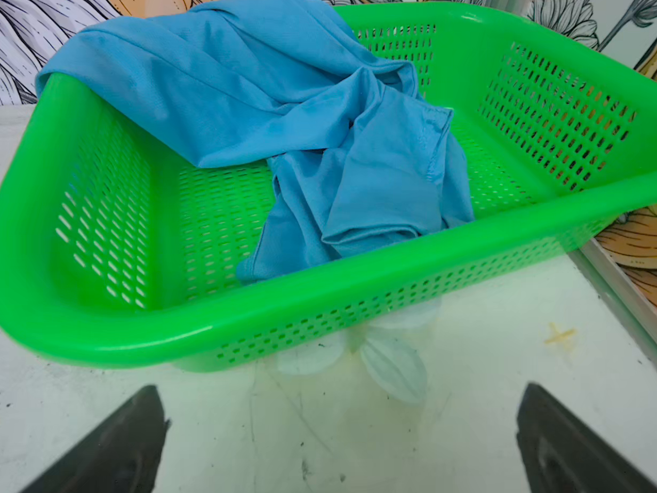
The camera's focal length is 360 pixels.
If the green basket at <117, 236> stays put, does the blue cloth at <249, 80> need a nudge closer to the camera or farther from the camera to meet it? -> Closer
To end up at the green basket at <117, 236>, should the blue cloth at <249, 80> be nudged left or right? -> Left
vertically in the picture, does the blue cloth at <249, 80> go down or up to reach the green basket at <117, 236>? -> Down
